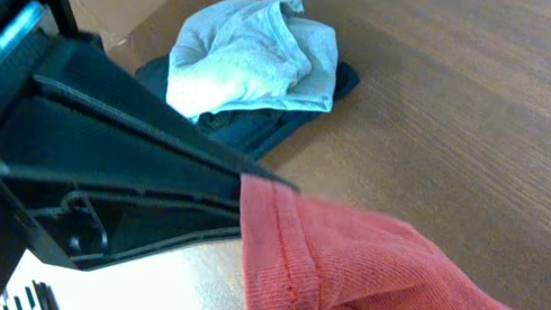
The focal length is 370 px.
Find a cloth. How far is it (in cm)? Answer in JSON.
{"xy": [254, 54], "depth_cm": 41.4}
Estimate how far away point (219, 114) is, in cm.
43.9
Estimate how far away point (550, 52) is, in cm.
41.1
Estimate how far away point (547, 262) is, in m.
0.328
